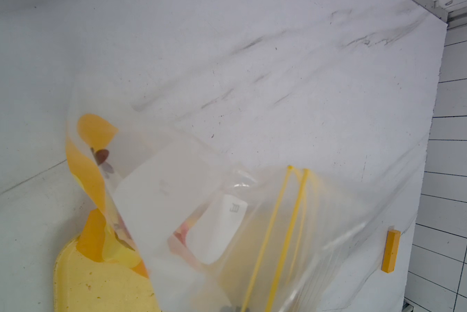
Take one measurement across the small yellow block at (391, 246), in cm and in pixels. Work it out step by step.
Actual size ~ 9.4 cm
Edge pixels: (387, 273), (394, 230)
Size in pixels = sqrt((394 - 387)**2 + (273 - 230)**2) = 44 px
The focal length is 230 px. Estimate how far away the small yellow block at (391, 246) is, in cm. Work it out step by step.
Distance from the camera = focal length * actual size / size in pixels = 230 * 9.4 / 44 = 49.1 cm
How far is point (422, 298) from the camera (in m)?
0.653
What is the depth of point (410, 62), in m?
0.464
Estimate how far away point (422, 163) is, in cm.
57.6
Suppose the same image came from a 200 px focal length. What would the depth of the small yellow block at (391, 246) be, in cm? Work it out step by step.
Distance from the camera = focal length * actual size / size in pixels = 200 * 9.4 / 44 = 42.7 cm
